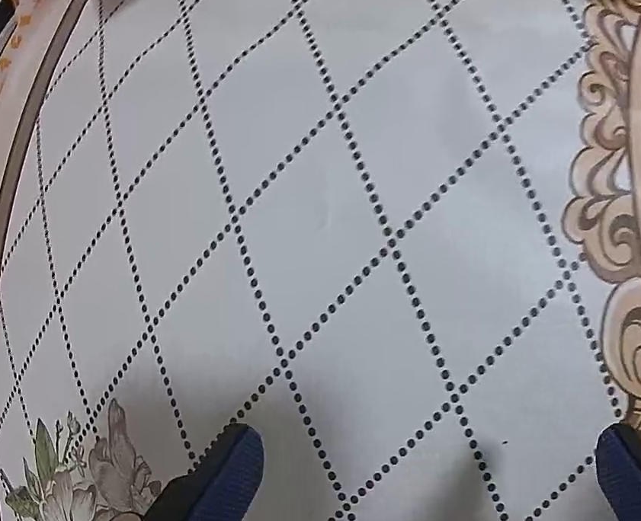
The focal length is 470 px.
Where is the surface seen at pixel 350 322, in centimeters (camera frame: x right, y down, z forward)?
(1.1, 2.3, 17.7)

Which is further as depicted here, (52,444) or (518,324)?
(52,444)

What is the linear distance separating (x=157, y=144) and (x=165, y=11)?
3.36 inches

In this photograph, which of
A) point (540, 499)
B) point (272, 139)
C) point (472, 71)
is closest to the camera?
point (540, 499)

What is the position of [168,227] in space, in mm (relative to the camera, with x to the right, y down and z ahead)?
(-70, -16, 206)

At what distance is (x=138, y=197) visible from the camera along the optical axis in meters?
0.214

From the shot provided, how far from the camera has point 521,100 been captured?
6.69 inches

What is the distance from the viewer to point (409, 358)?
0.555 ft

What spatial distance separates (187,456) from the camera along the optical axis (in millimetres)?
190

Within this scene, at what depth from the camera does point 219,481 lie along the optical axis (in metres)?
0.090

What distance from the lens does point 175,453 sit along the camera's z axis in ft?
0.630

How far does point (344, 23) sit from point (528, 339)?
6.23 inches

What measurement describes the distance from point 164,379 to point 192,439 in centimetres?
2.9

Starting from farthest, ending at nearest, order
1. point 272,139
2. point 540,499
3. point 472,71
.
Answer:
1. point 272,139
2. point 472,71
3. point 540,499

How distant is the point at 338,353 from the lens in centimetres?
17.7

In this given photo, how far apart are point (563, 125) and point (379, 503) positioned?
16.8cm

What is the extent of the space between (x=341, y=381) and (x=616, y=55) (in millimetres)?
182

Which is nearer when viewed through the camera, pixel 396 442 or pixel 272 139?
pixel 396 442

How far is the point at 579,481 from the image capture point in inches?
5.67

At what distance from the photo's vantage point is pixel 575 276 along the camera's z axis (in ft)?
0.512

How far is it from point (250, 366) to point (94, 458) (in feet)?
0.351

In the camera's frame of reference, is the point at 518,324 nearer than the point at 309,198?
Yes

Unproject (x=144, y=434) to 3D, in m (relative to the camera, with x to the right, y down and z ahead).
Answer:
(-0.085, 0.077, 0.198)
